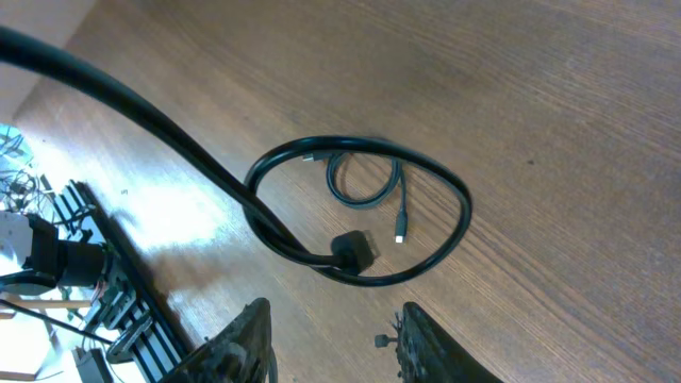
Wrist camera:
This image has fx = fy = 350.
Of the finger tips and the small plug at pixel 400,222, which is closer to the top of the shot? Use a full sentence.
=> The small plug at pixel 400,222 is nearer the top of the shot than the finger tips.
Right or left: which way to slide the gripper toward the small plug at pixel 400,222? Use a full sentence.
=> For alignment with the small plug at pixel 400,222, the direction of travel is right.
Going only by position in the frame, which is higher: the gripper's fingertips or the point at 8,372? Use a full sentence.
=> In the frame, the gripper's fingertips appear higher than the point at 8,372.
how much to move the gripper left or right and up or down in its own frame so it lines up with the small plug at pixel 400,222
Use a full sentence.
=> The sideways and vertical offset from the gripper's axis to the small plug at pixel 400,222 is 0.067 metres right and 0.118 metres down.
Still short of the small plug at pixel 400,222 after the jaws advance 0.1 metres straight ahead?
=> Yes
